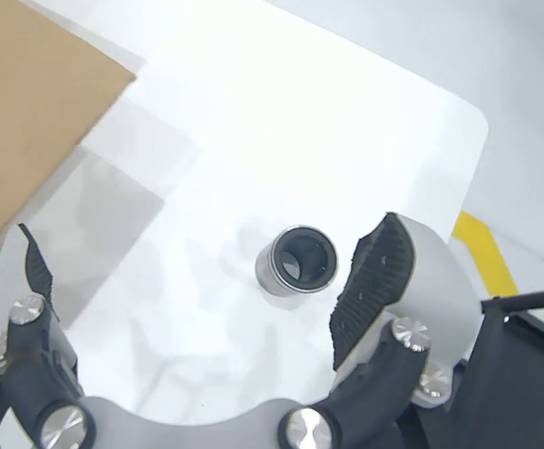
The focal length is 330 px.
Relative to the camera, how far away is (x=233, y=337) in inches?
11.70

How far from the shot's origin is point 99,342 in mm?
269

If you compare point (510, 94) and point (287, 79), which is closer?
point (287, 79)

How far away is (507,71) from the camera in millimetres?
1438

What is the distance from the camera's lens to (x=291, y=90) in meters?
0.378

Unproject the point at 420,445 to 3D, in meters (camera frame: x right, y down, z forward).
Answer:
(0.032, 0.048, 0.077)

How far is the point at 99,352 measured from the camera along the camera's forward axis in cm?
26.7

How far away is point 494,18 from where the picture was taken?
1.538 metres

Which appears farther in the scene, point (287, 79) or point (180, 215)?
point (287, 79)

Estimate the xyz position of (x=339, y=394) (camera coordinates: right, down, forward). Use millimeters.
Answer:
(14, 36, 72)

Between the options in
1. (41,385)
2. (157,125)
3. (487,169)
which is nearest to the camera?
(41,385)

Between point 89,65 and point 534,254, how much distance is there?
1.449 metres

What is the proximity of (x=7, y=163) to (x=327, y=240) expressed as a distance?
8.74 inches

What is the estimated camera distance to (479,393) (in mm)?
551

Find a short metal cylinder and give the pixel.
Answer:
(296, 267)

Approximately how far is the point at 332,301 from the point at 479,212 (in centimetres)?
107.5

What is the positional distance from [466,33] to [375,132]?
1.481 metres

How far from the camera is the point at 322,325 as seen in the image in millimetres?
318
